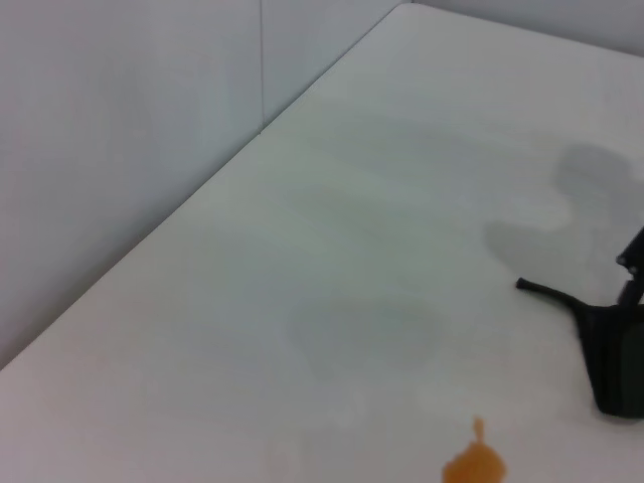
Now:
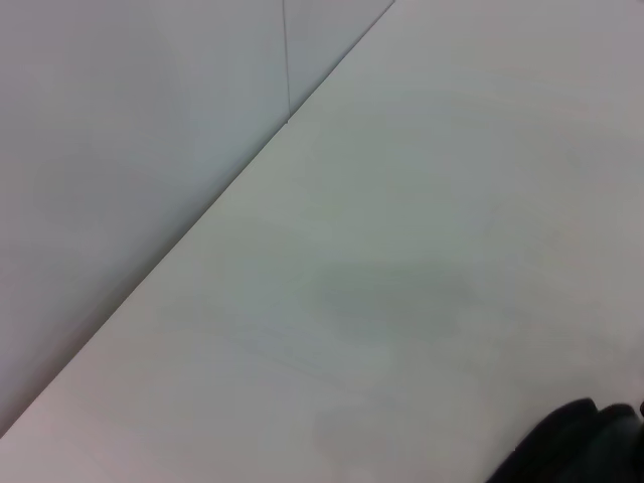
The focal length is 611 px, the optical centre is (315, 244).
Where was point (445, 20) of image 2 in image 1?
[415, 51]
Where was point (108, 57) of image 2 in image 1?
[96, 51]
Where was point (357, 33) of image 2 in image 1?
[332, 57]
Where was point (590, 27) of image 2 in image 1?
[547, 66]
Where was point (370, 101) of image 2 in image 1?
[341, 118]
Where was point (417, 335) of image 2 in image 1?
[368, 329]
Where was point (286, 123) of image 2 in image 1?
[260, 133]
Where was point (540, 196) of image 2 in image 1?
[491, 212]
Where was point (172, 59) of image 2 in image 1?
[155, 60]
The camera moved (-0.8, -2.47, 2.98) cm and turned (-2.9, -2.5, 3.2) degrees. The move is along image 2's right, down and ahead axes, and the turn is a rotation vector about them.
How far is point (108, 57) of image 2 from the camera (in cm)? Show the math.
Match in image 1: (96, 51)
Lens distortion: small
Corrected for the turn = (96, 51) rotated by (2.9, 2.5, -3.2) degrees = (111, 32)
Parallax in y = 32 - 57 = -25 px
Pixels from centre = 32 - 244 = -212 px
Depth = (focal length * move down - pixels from centre * move ahead) / parallax = (611 * (-2.47) - (-212) * 2.98) / (-25) = (-1509.17 - (-631.76)) / (-25) = -877.41 / (-25) = 35.1 cm
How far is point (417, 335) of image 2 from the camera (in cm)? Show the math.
Match in image 1: (368, 329)
Lens distortion: small
Corrected for the turn = (368, 329) rotated by (2.9, 2.5, -3.2) degrees = (398, 294)
Parallax in y = 294 - 335 = -41 px
Pixels from centre = 294 - 244 = 50 px
Depth = (focal length * move down - pixels from centre * move ahead) / parallax = (611 * (-2.47) - 50 * 2.98) / (-41) = (-1509.17 - 149) / (-41) = -1658.17 / (-41) = 40.4 cm
